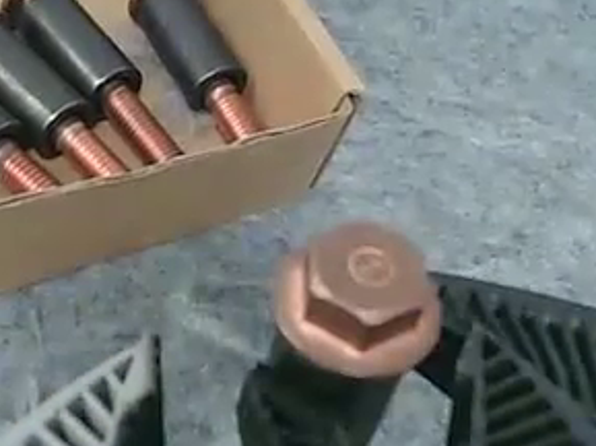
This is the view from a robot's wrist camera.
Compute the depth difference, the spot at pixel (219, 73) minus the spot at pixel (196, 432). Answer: 3.4 cm
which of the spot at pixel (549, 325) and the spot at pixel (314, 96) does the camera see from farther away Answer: the spot at pixel (314, 96)
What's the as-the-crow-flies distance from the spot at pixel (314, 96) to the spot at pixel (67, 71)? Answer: 6.2 cm
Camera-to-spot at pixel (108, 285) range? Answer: 21.9 cm
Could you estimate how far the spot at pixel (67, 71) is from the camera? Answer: 23.1 cm
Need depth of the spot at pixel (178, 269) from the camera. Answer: 22.7 cm
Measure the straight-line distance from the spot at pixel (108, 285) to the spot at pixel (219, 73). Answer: 6.1 cm
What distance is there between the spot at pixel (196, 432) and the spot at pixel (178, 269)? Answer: 4.2 cm
